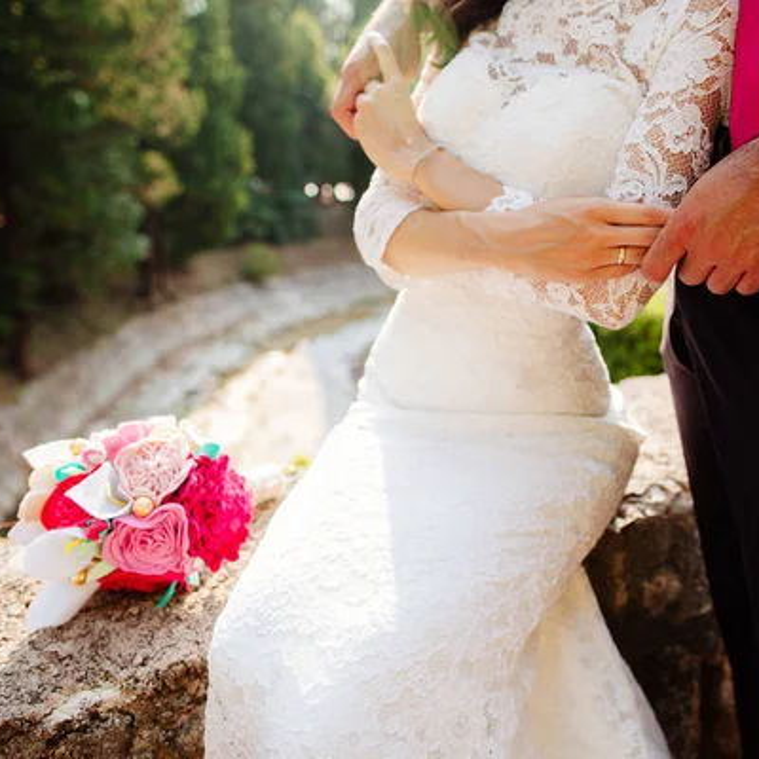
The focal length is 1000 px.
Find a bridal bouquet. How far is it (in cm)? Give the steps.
Pixel: (128, 515)
Endpoints: (21, 553), (240, 475)
Size in pixels = √((240 - 21)² + (553 - 475)²) = 232 px
Actual size ≈ 22.2 cm
Distance = focal length · actual size / size in pixels = 1000 · 22.2 / 232 = 95.7 cm
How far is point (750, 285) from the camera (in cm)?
72.3
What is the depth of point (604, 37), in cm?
85.8
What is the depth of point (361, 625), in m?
0.785
